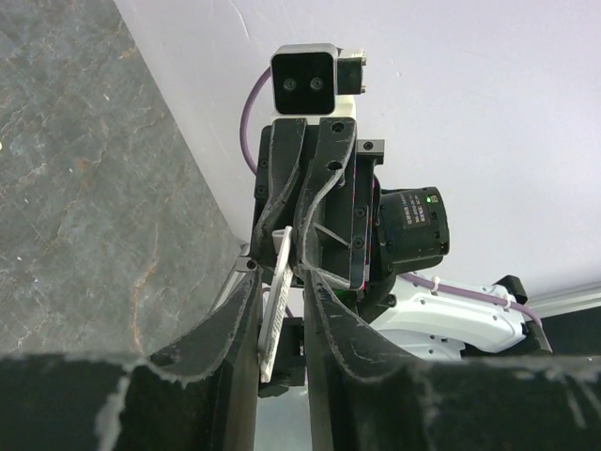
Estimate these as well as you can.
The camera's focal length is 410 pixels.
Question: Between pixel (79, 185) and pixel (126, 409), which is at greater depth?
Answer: Measured from the camera, the farther of pixel (79, 185) and pixel (126, 409) is pixel (79, 185).

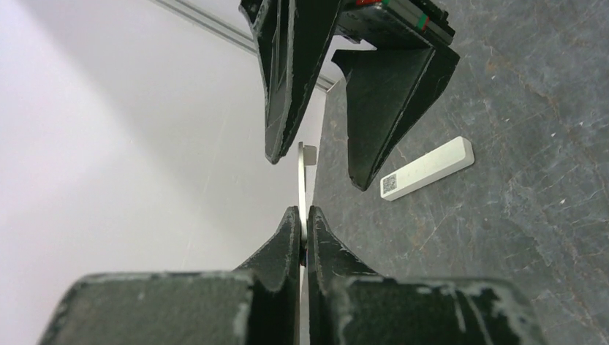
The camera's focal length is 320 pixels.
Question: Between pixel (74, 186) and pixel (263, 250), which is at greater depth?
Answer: Measured from the camera, the farther of pixel (74, 186) and pixel (263, 250) is pixel (74, 186).

